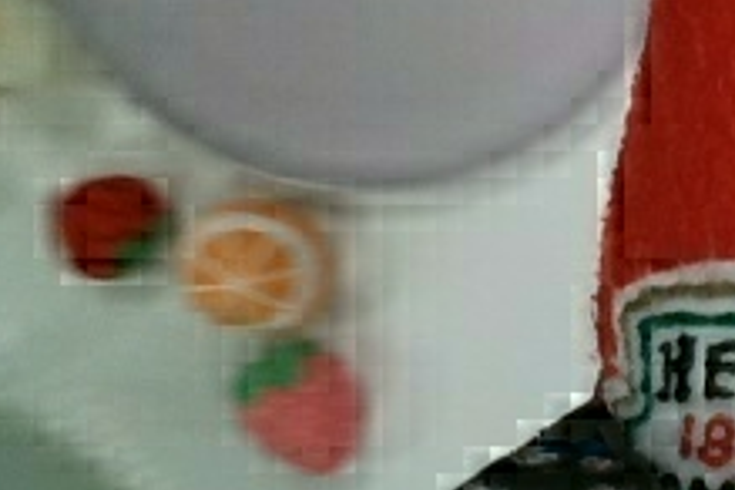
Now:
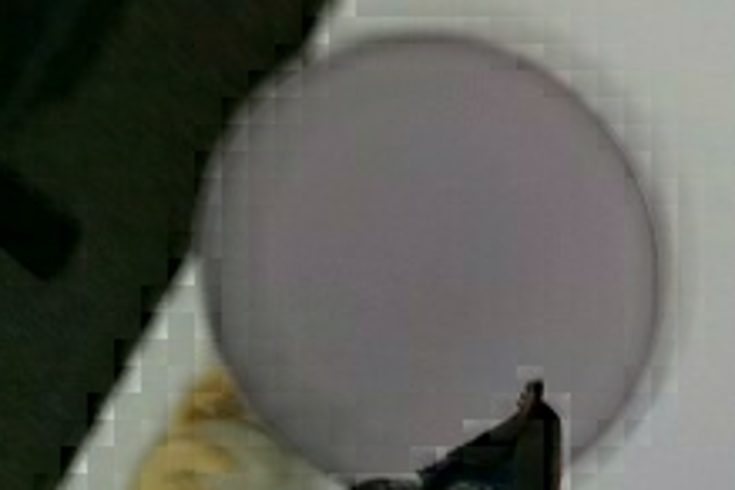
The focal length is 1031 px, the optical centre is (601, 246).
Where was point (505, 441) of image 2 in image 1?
on the gripper
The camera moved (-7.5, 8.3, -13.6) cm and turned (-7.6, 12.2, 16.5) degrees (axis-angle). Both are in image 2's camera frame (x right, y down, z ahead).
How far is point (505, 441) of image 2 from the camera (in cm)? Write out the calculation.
Match in image 1: it moves with the camera, so can't triangulate
Depth ≈ 13.8 cm
